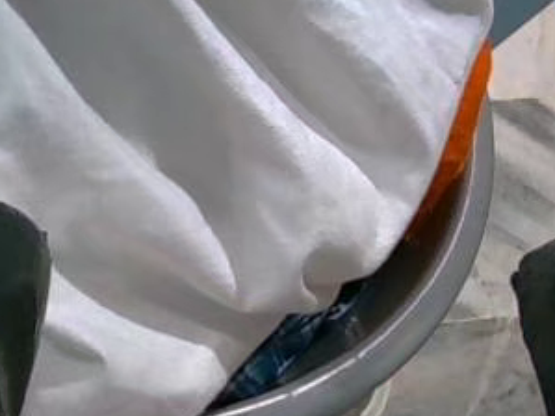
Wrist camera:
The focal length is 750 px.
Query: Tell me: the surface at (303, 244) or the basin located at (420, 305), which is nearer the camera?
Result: surface at (303, 244)
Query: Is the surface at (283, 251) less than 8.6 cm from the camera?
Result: no
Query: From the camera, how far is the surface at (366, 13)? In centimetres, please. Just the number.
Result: 19.3
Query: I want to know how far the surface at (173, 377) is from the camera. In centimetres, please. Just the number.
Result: 19.3
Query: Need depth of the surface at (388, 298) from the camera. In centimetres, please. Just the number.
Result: 28.3
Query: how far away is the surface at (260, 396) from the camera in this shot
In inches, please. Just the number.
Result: 9.5
